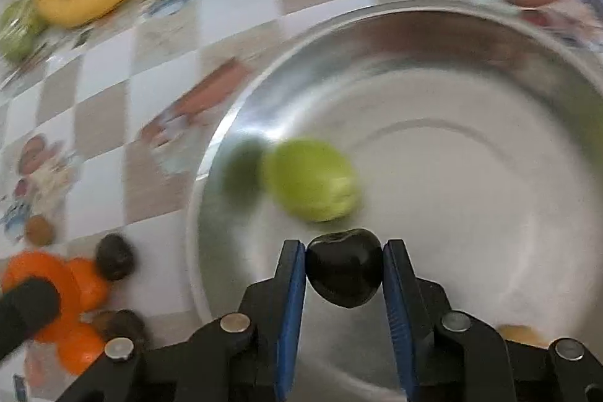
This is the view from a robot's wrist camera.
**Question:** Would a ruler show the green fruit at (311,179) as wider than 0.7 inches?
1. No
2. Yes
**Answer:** 2

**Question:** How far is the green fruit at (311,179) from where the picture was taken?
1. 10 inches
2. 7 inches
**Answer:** 2

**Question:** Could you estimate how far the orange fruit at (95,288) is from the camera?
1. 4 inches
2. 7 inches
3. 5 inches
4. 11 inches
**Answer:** 2

